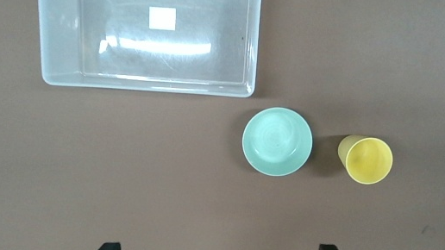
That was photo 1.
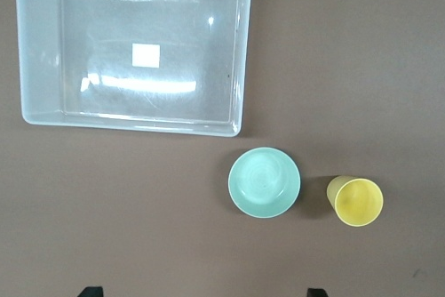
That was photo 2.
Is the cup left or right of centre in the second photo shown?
right

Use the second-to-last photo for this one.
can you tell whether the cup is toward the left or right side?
right

